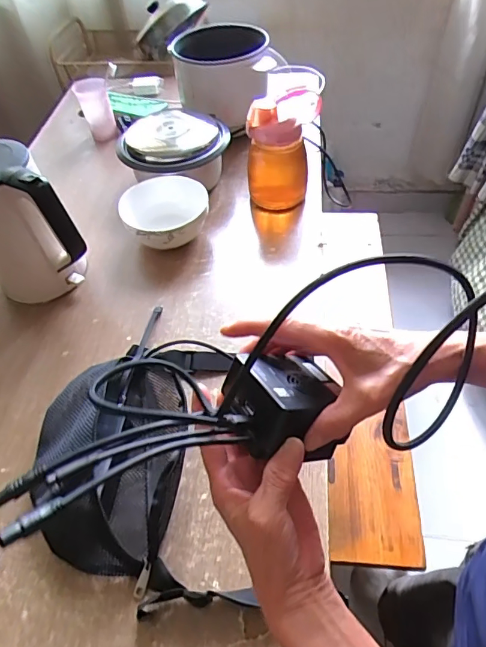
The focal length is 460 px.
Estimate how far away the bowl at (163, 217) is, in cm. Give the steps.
Endpoints: (117, 211), (208, 211)
Actual size ≈ 16.3 cm
Apparent size = 208 − 117 = 91 px
Distance from the camera = focal length × actual size ÷ apparent size = 460 × 16.3 ÷ 91 = 82.4 cm
